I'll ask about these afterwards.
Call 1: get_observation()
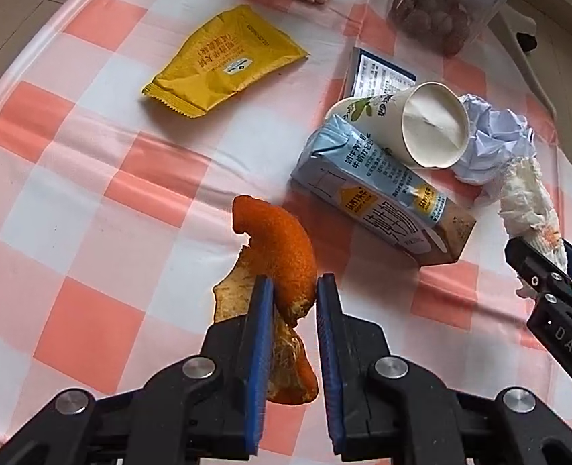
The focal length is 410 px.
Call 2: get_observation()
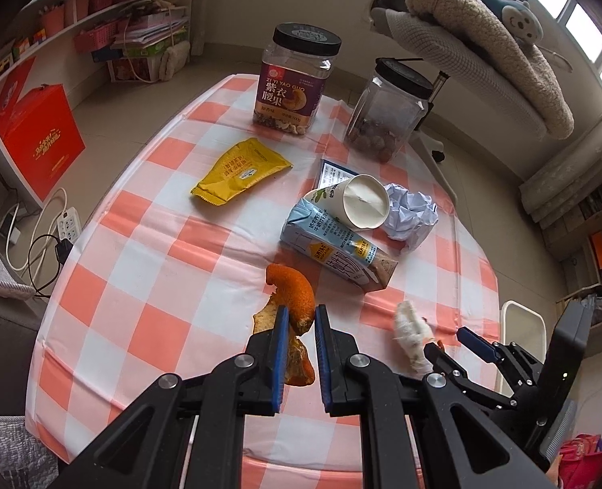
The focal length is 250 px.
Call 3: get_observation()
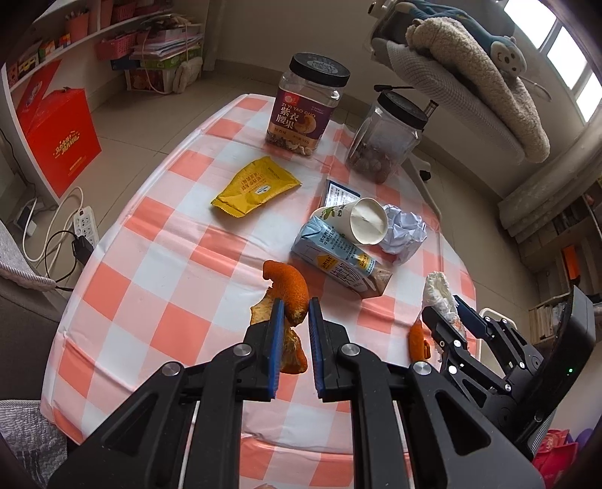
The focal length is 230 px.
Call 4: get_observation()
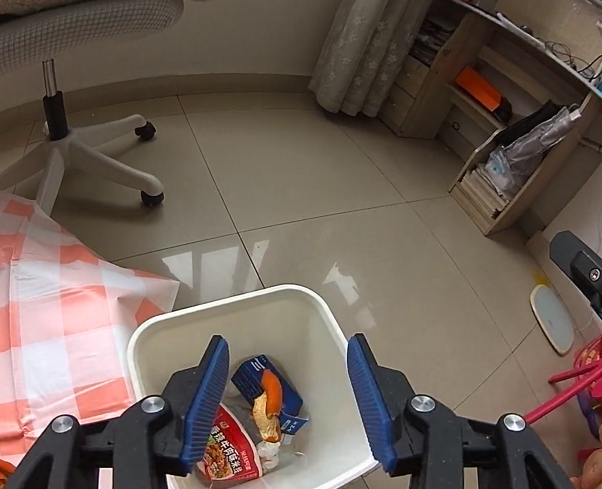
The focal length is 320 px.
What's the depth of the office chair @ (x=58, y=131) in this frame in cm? About 54.6 cm
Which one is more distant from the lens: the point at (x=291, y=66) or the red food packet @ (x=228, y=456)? The point at (x=291, y=66)
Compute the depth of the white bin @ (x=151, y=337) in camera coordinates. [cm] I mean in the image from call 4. About 28.7 cm
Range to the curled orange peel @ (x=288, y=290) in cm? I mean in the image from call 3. About 13.0 cm
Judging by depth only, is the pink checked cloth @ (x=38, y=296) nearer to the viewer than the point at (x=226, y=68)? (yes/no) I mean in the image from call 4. Yes
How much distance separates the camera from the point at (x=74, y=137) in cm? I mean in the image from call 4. About 58.6 cm
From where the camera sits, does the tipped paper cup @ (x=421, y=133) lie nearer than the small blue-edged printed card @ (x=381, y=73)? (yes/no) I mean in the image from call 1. Yes
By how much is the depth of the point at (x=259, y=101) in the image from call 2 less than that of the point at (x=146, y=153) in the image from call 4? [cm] 51.1 cm
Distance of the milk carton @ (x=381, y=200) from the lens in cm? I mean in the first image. About 25.2 cm
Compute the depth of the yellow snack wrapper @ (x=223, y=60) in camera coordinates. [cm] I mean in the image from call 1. About 29.8 cm
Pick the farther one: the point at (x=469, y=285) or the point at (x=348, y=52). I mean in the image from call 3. The point at (x=348, y=52)
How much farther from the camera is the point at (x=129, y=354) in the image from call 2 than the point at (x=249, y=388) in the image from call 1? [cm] 10.7 cm
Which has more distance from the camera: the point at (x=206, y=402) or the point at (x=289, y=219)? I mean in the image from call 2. The point at (x=289, y=219)
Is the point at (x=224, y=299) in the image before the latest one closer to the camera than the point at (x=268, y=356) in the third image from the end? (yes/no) No
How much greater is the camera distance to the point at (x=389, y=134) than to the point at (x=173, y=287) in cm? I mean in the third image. About 8.4 cm
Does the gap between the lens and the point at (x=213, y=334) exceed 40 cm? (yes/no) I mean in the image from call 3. No
